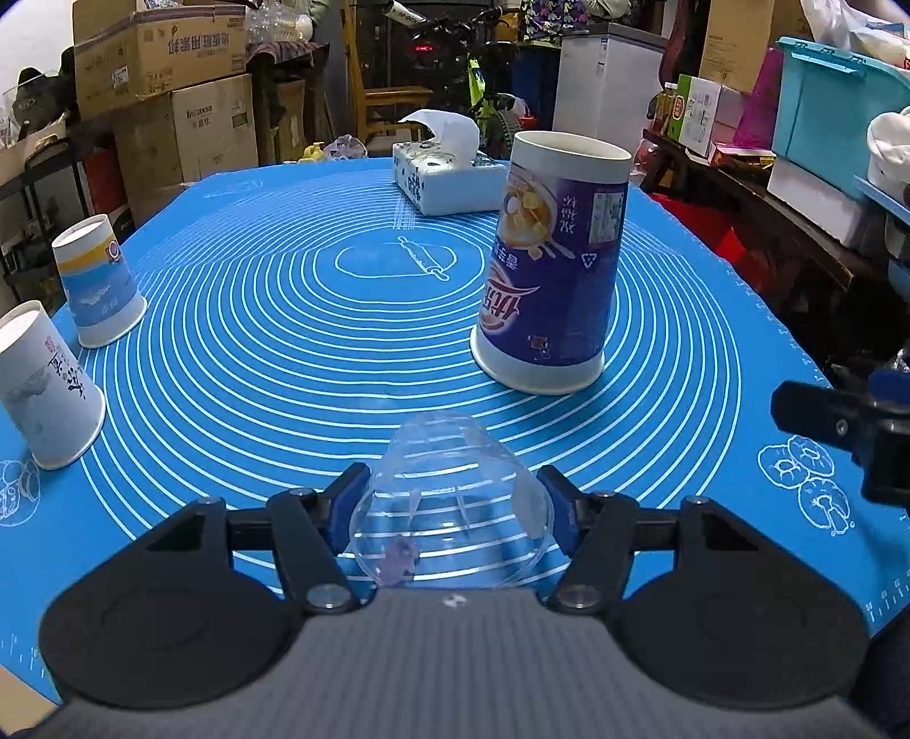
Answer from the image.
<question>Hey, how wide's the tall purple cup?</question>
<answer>0.061 meters</answer>
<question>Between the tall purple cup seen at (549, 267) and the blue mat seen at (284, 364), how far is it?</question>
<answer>0.154 meters</answer>
